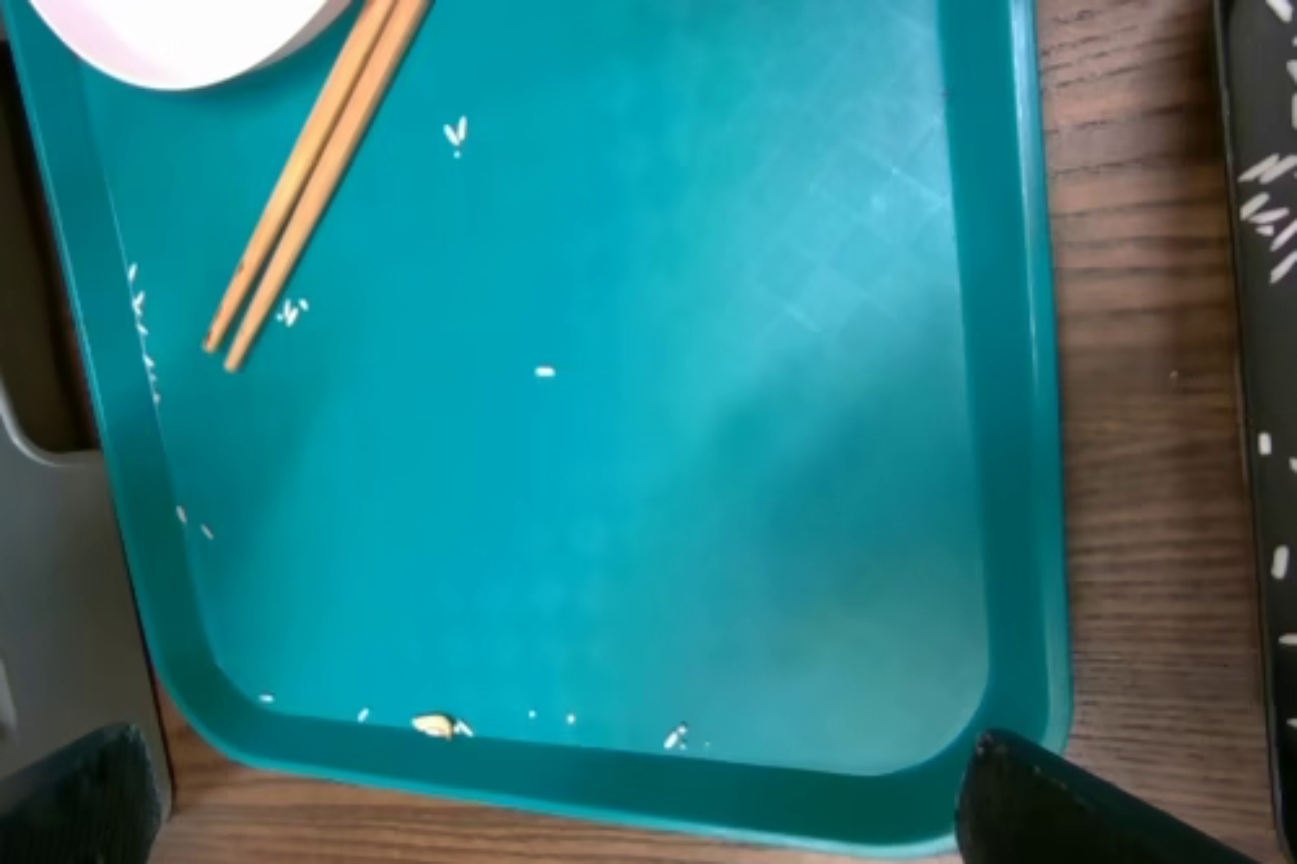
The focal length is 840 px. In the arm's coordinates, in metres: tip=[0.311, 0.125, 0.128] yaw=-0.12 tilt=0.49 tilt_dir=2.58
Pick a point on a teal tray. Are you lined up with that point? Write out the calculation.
Teal tray: pixel (712, 533)
Spot straight below the gripper: (785, 496)
Gap right in the image ≈ -0.019 m
Gap up in the image ≈ -0.012 m
Image right, in the arm's axes = (cos(yaw), sin(yaw)) = (cos(-0.12), sin(-0.12)) = (0.993, -0.120)
Image up, in the arm's axes = (-sin(yaw), cos(yaw)) = (0.120, 0.993)
Move = gap right · image right + gap up · image up = -0.019 · (0.993, -0.120) + (-0.012) · (0.120, 0.993) = (-0.020, -0.010) m
New position = tip + move = (0.311, 0.125) + (-0.020, -0.010) = (0.291, 0.115) m
Length of the move = √((-0.020)² + (-0.010)²) = 0.022 m
Lined up (within 0.02 m)? 0.022 ≥ 0.02, so no
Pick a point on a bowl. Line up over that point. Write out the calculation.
Bowl: pixel (164, 42)
Spot straight below the gripper: (785, 496)
Gap right in the image ≈ -0.195 m
Gap up in the image ≈ 0.124 m
Image right, in the arm's axes = (cos(yaw), sin(yaw)) = (cos(-0.12), sin(-0.12)) = (0.993, -0.120)
Image up, in the arm's axes = (-sin(yaw), cos(yaw)) = (0.120, 0.993)
Move = gap right · image right + gap up · image up = -0.195 · (0.993, -0.120) + 0.124 · (0.120, 0.993) = (-0.179, 0.147) m
New position = tip + move = (0.311, 0.125) + (-0.179, 0.147) = (0.132, 0.272) m
Length of the move = √((-0.179)² + 0.147²) = 0.232 m
Lined up before moving (within 0.02 m)? 0.232 ≥ 0.02, so no
